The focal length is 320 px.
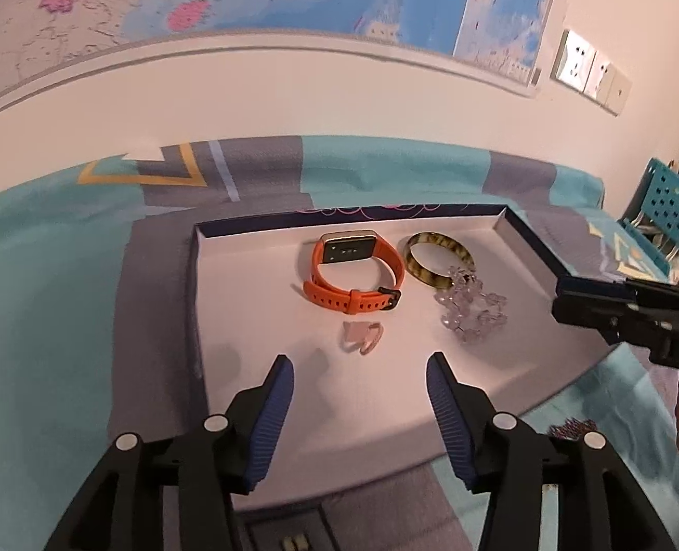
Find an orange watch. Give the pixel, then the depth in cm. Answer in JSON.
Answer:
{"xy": [351, 278], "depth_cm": 23.3}

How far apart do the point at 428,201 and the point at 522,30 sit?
10.63 inches

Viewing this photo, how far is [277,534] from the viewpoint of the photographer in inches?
4.40

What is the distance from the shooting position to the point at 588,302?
135 mm

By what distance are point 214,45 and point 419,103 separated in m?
0.23

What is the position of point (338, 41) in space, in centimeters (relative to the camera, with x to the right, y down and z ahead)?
(-0.5, -22.4, 24.7)

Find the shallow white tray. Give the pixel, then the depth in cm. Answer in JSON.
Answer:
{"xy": [232, 278], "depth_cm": 21.7}

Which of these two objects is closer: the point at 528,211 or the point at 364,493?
the point at 364,493

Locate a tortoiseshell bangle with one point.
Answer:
(440, 262)

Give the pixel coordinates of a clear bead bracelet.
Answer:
(471, 314)

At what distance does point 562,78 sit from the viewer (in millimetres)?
317

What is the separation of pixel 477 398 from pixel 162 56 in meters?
0.33

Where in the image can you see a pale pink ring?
(362, 337)

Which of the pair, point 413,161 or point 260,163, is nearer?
point 260,163

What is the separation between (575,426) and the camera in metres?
0.16

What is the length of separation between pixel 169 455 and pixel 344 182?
31.4 centimetres

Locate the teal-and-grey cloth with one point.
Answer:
(44, 335)

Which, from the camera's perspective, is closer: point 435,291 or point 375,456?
point 375,456

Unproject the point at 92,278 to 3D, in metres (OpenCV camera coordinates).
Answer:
(-0.198, 0.002, 0.199)

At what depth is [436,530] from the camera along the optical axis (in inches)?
4.68

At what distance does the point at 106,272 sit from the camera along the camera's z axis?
0.20m

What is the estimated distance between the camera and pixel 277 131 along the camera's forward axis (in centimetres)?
30.0

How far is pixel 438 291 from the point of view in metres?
0.23
